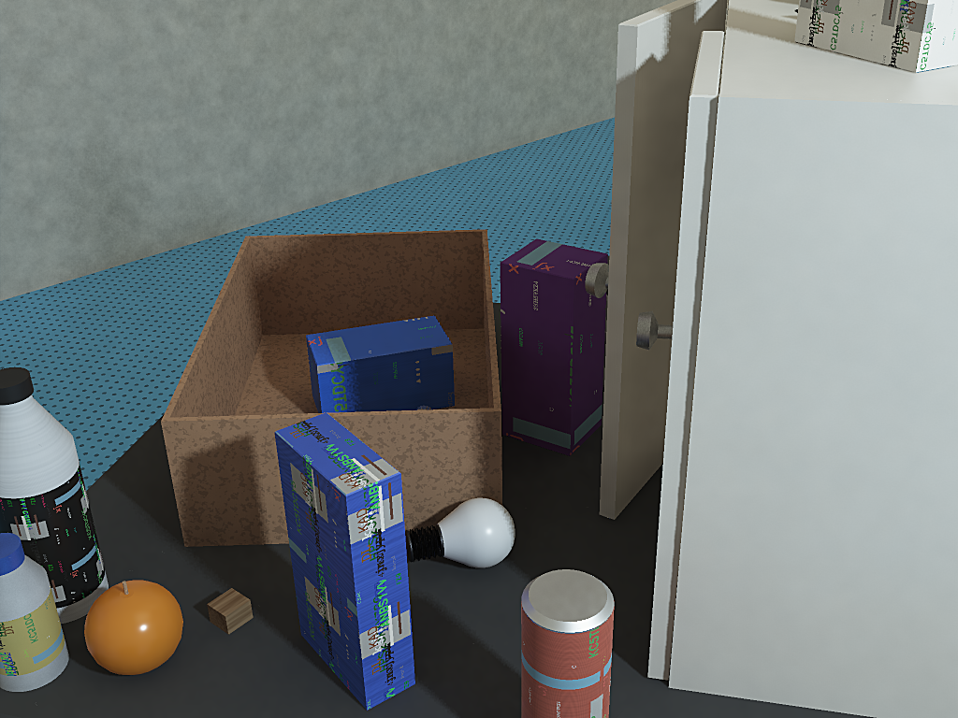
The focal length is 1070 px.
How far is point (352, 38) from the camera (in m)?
3.873
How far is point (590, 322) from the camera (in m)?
0.944
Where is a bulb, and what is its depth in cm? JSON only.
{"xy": [466, 535], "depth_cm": 81.3}
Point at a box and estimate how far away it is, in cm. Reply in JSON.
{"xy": [382, 367], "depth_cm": 101.2}
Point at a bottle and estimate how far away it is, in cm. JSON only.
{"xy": [47, 497], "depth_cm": 74.8}
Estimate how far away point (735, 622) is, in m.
0.688
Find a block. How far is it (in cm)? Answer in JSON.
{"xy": [230, 610], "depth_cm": 77.9}
